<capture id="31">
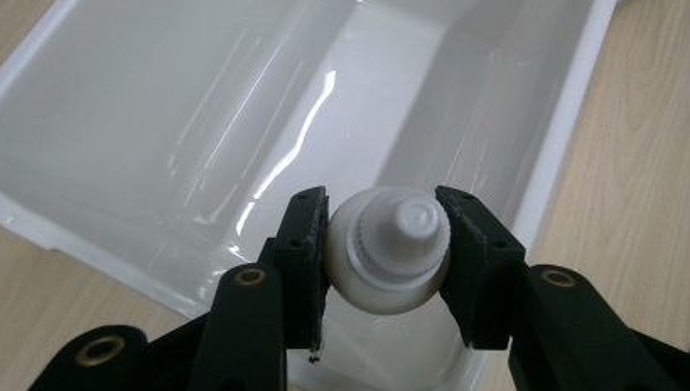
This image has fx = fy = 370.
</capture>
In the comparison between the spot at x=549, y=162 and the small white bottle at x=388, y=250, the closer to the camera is the small white bottle at x=388, y=250.
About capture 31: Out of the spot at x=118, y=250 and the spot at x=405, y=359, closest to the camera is the spot at x=118, y=250.
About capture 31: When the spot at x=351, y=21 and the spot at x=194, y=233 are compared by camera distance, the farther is the spot at x=351, y=21.
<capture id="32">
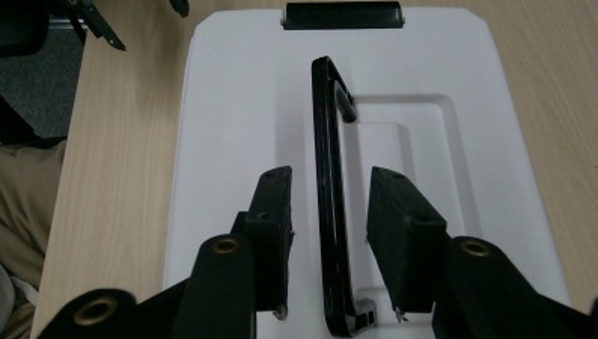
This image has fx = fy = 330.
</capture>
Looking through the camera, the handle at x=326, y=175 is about 12.1 cm away.
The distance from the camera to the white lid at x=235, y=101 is 18.0 cm.
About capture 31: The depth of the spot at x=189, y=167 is 24.1 cm.
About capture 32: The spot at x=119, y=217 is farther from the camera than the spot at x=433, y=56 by 10.0 cm.
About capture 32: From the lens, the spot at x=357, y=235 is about 15.3 cm away.
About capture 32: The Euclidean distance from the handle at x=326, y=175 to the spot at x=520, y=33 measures 38.1 cm.
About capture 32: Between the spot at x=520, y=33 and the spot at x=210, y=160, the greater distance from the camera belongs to the spot at x=520, y=33.
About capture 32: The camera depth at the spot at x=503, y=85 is 19.0 cm.
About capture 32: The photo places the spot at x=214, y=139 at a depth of 17.3 cm.
